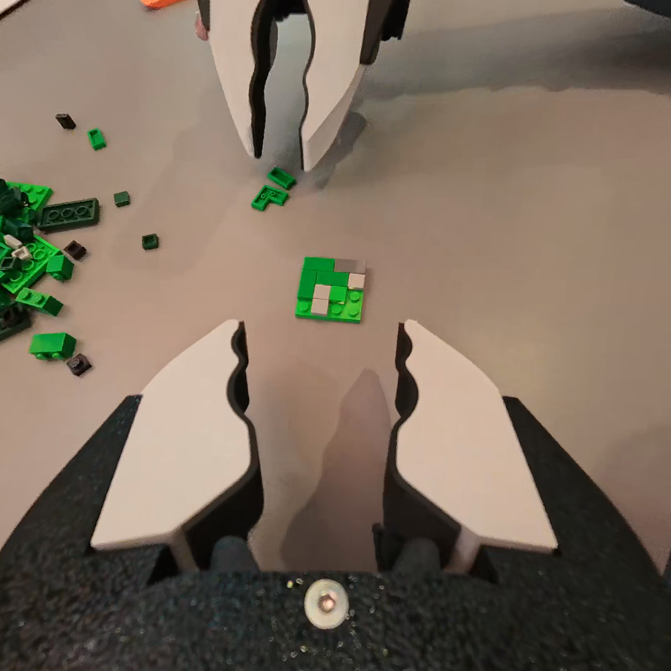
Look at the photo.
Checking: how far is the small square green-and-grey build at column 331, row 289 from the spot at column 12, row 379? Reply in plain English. About 16.0 centimetres, straight-line.
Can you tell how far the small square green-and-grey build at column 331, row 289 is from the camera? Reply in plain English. About 18.2 centimetres.
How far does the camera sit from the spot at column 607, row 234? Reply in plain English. Estimated at 19.9 centimetres.
